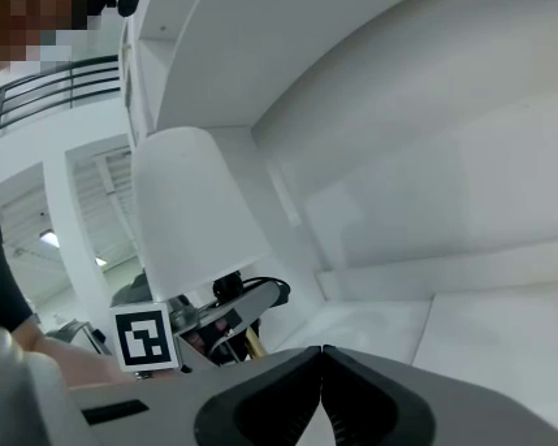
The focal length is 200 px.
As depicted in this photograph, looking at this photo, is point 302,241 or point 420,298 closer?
point 420,298

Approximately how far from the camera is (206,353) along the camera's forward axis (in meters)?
0.197

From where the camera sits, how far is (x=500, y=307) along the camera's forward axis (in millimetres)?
153

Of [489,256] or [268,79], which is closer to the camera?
[489,256]

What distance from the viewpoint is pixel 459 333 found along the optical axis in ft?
0.550

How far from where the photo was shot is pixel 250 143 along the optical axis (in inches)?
18.91

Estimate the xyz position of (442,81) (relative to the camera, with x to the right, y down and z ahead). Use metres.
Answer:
(0.222, -0.220, 0.195)

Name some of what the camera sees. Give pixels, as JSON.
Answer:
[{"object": "shade", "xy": [194, 230]}]

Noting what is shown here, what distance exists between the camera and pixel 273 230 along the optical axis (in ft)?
1.493

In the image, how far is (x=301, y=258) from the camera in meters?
0.478

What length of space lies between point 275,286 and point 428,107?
34.6 cm

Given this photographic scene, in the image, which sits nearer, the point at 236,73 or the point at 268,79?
the point at 236,73

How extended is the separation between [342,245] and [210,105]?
0.398m

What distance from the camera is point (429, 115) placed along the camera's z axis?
0.226 m

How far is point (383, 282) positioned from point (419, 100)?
0.342 meters

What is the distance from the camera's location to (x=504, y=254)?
17.1 centimetres

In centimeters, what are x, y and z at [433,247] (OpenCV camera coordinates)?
(26.6, 3.8, 27.2)

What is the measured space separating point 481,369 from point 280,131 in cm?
56.3
